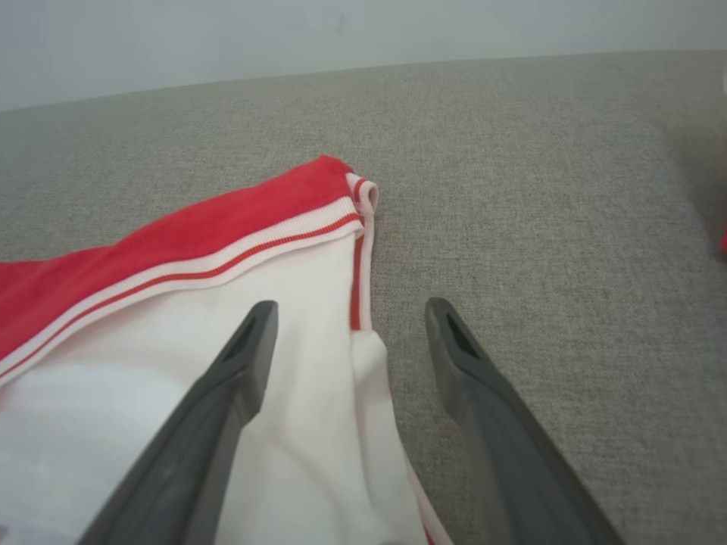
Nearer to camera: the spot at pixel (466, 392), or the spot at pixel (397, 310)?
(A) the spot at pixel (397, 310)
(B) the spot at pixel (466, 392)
B
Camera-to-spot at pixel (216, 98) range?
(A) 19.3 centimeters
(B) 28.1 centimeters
B
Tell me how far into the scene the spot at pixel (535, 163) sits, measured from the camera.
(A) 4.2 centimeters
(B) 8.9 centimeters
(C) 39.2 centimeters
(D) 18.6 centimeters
D
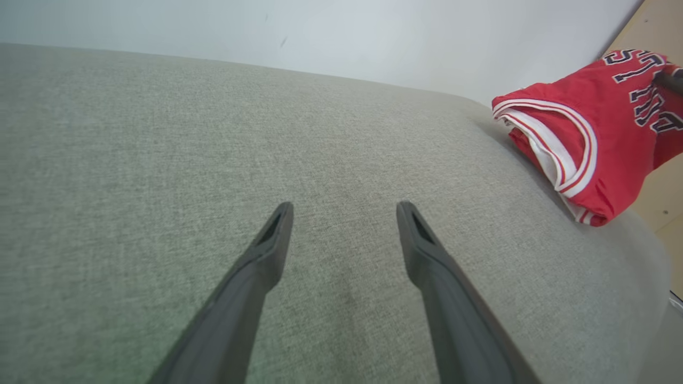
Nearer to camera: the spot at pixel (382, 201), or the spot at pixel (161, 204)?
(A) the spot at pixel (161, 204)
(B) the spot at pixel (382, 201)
A
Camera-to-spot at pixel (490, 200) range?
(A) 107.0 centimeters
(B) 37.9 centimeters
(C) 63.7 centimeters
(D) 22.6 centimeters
D
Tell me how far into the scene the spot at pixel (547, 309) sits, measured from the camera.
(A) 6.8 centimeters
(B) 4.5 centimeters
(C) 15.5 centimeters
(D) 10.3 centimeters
C
